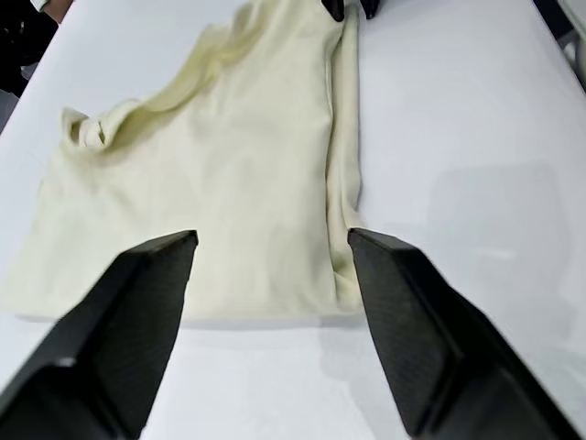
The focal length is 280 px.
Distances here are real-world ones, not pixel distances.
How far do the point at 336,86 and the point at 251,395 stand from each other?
0.658ft

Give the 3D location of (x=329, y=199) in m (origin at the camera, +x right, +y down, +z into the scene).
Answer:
(0.022, -0.019, 0.163)

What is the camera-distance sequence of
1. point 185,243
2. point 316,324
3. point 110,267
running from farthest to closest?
point 316,324 → point 185,243 → point 110,267

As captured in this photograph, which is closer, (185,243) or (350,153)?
(185,243)

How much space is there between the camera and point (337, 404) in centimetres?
12.2

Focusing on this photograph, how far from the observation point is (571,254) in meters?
0.117

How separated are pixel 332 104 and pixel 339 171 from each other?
0.056 meters

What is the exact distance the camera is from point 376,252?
0.253ft

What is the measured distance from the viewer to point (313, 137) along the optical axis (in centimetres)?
18.1

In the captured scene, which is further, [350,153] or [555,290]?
[350,153]

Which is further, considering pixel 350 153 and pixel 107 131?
pixel 107 131

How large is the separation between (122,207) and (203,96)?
0.424 feet

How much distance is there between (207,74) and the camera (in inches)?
10.71

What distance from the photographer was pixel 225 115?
0.237 m

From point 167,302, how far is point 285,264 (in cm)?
8.1

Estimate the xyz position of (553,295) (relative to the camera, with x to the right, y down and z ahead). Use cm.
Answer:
(10.8, 2.6, 11.4)

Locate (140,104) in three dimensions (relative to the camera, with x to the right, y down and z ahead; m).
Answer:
(-0.152, -0.128, 0.279)

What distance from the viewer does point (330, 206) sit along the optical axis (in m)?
0.161

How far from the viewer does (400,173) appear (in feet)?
0.505

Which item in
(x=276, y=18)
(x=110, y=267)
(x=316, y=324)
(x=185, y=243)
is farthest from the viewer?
(x=276, y=18)

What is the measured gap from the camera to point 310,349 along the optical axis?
13.5 centimetres

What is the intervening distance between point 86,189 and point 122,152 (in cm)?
5.7

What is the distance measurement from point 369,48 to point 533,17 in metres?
0.097
